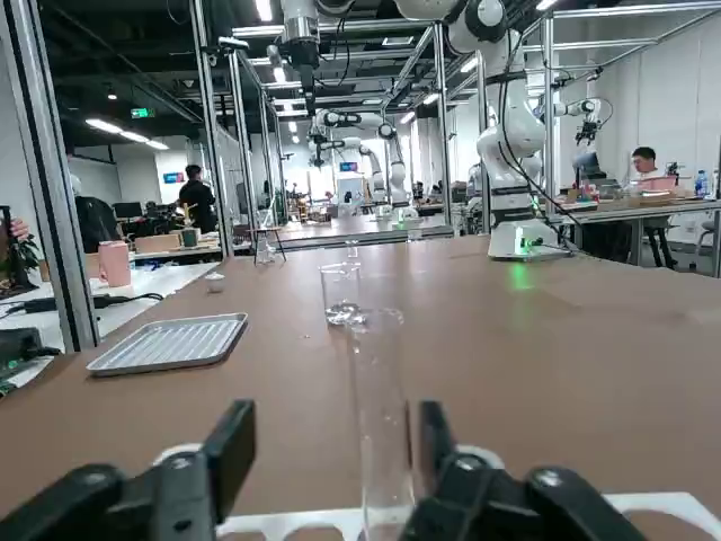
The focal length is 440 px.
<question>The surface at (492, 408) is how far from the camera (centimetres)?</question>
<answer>The surface at (492, 408) sits 43 centimetres from the camera.</answer>
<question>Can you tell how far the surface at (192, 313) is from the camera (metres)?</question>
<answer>The distance between the lens and the surface at (192, 313) is 0.94 metres.</answer>
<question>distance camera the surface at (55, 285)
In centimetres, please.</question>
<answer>The camera is separated from the surface at (55, 285) by 70 centimetres.</answer>
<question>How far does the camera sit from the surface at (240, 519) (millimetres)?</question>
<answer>Seen from the camera, the surface at (240, 519) lies at a depth of 174 millimetres.</answer>
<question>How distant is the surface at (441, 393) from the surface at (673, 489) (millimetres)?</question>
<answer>The real-world distance between the surface at (673, 489) and the surface at (441, 393) is approximately 218 millimetres.</answer>
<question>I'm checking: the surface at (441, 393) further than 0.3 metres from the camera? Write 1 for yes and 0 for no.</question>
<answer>1</answer>
